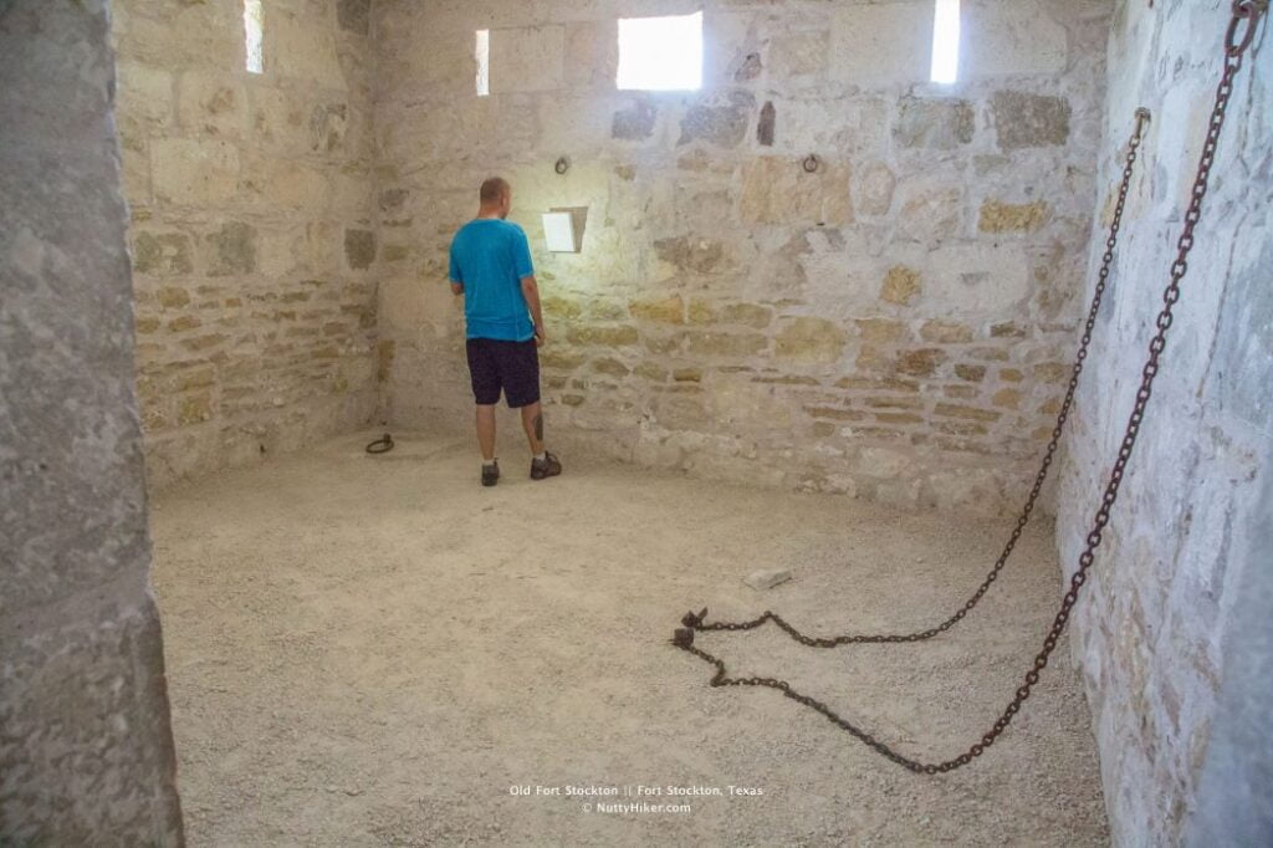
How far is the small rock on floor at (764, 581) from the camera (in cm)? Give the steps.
Endpoints: (744, 583), (793, 576)
Real size ≈ 20.0 cm
Size in pixels = sqrt((793 - 744)^2 + (583 - 576)^2) = 49 px
Focal length ≈ 840 px
Depth = focal length * real size / size in pixels = 840 * 20.0 / 49 = 342.9 cm
